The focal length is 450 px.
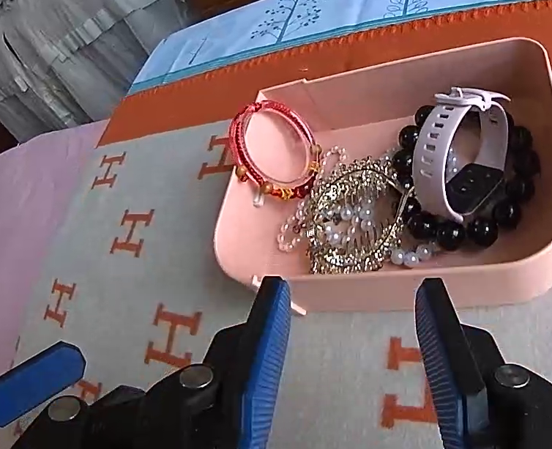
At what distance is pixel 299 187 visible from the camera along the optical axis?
274 mm

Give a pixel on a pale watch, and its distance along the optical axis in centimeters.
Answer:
[448, 147], 17.1 centimeters

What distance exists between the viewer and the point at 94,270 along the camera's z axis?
37.9 cm

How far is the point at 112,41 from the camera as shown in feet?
4.413

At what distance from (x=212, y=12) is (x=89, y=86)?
599 mm

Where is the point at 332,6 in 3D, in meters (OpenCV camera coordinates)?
(0.049, -0.208, 0.393)

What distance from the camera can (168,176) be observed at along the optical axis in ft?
1.266

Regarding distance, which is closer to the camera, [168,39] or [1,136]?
[168,39]

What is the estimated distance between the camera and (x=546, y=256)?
14.7 cm

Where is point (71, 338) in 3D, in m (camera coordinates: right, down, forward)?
(-0.180, 0.100, 0.355)

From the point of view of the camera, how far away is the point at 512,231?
19.6 cm

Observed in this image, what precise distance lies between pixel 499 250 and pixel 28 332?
427 millimetres

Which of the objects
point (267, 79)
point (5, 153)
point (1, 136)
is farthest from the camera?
point (1, 136)

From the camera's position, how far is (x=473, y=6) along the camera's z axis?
29.4cm

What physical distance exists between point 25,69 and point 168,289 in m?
1.753

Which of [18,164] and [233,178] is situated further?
[18,164]

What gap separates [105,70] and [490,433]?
5.493 feet

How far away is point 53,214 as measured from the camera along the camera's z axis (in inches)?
30.71

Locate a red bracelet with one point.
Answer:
(258, 151)

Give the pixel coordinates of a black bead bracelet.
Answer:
(477,228)
